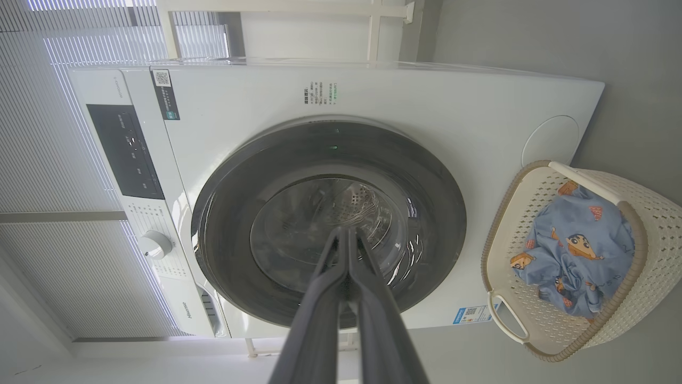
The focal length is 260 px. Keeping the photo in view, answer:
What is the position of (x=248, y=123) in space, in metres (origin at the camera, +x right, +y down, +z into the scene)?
(-0.129, -0.099, 0.370)

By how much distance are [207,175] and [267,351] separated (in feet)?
5.88

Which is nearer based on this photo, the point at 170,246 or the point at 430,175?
the point at 430,175

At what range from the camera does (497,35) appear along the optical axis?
66.4 centimetres

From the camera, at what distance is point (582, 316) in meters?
0.42

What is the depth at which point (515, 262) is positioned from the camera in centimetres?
47.2

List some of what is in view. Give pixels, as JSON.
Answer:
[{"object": "plain grey rail", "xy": [59, 216]}]

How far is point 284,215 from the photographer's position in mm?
472

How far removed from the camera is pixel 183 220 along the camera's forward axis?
44.2cm

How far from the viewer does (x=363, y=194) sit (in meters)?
0.49

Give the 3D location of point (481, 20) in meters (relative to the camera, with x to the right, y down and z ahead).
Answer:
(0.412, -0.499, 0.727)

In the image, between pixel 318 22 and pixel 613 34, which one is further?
pixel 318 22

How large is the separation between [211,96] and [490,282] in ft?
1.92

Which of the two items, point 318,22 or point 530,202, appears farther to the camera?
point 318,22

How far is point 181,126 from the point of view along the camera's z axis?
364mm

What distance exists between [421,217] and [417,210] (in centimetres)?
1.6

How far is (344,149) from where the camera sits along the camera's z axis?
0.35 metres

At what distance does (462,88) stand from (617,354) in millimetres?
481
